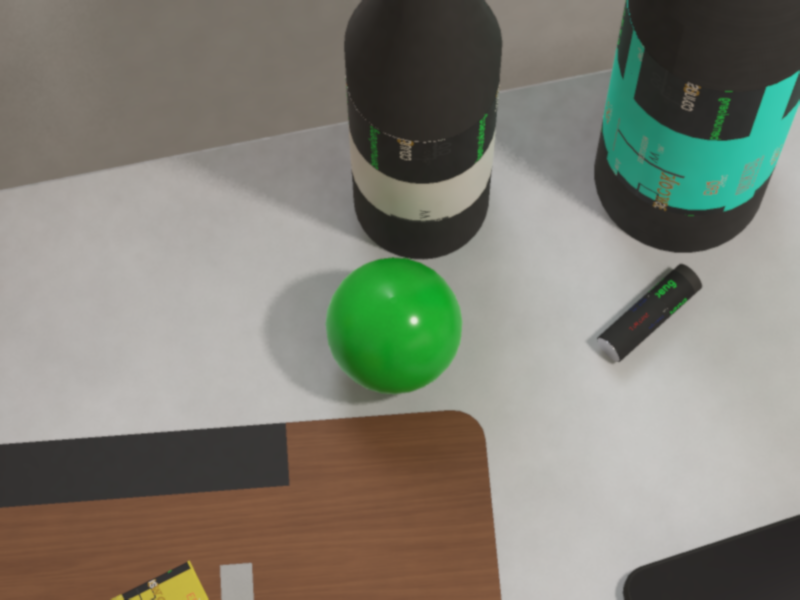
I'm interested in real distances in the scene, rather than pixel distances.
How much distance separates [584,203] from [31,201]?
0.800 ft

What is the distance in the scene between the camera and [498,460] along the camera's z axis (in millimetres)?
850

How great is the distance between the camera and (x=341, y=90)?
132.7 cm

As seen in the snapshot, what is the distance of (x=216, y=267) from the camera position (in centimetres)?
88.4

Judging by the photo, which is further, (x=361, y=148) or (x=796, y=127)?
(x=796, y=127)

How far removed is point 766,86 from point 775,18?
4.5 centimetres

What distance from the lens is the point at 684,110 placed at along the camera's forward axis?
767 millimetres

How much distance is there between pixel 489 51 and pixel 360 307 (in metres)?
0.125

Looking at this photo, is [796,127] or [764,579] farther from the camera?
[796,127]

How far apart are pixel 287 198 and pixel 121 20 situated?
0.335 m

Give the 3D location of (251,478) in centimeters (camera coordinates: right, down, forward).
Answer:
(-6.2, 7.4, 84.7)

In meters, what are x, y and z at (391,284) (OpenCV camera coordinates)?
(-0.003, -0.006, 0.820)

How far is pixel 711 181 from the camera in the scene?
81.7 cm

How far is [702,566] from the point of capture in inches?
32.47

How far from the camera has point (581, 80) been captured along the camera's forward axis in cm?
91.7

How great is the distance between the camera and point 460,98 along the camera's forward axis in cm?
75.5

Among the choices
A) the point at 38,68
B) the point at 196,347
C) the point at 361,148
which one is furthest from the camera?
the point at 38,68

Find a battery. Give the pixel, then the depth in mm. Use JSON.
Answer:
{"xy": [649, 312], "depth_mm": 860}
